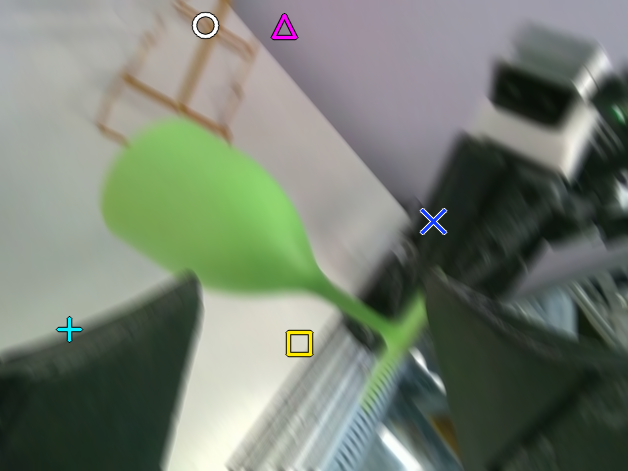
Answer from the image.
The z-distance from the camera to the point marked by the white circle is 70.5 centimetres.
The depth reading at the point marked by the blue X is 21.4 centimetres.
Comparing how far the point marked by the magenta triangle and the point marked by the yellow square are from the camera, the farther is the point marked by the magenta triangle.
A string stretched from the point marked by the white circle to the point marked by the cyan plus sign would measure 59.4 centimetres.
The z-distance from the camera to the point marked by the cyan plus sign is 35.8 centimetres.
